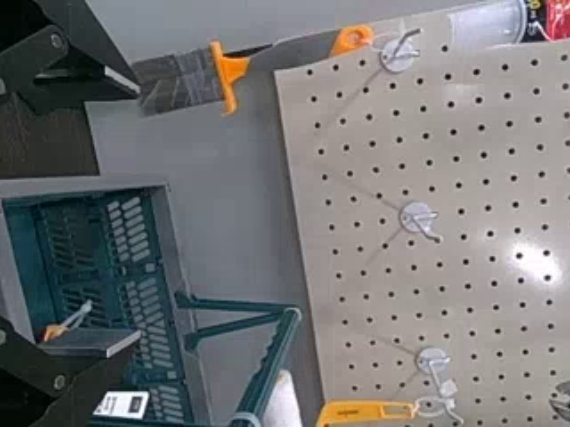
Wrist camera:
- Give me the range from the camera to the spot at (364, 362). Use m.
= 0.458
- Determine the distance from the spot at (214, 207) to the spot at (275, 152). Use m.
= 0.105
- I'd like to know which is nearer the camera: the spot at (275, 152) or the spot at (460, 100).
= spot at (460, 100)
